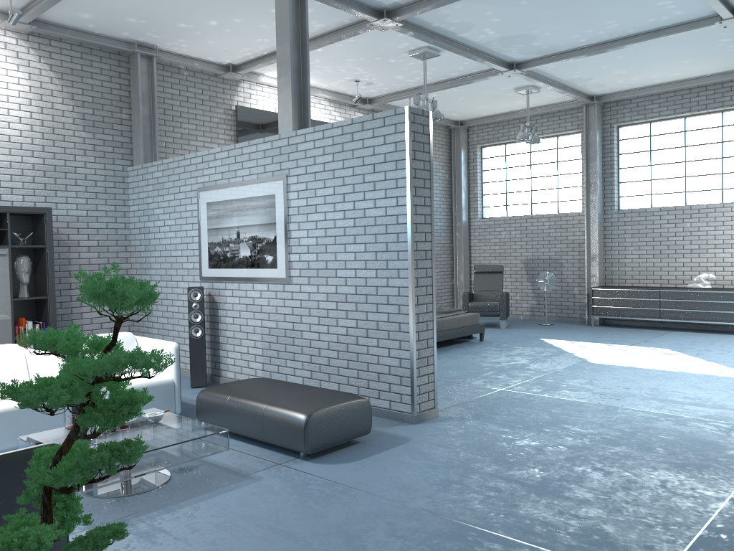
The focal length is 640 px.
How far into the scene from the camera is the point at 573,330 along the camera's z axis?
10.5 meters

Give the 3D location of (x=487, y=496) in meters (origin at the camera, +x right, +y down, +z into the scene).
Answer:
(0.67, 1.23, 3.53)

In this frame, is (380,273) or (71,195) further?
(71,195)

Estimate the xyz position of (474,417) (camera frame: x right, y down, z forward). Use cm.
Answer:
(87, 116, 519)

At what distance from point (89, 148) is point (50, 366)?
374cm

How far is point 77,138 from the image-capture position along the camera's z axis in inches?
296

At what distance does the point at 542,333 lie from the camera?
401 inches

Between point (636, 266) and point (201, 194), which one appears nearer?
point (201, 194)

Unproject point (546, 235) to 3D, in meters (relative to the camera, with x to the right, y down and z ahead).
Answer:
(3.41, -0.75, 12.06)

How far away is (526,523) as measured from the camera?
317cm

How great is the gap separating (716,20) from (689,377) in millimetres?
4110

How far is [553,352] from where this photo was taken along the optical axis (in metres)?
8.35

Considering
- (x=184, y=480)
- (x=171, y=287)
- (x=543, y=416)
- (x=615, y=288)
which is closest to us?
(x=184, y=480)

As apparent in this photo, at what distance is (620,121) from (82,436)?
11045 millimetres

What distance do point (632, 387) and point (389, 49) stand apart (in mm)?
5088

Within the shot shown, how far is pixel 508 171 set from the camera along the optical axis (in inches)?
502

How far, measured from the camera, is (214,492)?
3681 mm

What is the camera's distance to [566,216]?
464 inches

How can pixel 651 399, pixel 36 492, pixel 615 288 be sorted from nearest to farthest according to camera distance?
pixel 36 492
pixel 651 399
pixel 615 288

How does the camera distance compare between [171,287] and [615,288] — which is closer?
[171,287]

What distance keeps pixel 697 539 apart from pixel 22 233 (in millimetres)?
6774

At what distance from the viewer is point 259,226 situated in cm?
623

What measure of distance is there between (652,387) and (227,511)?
4.49 m
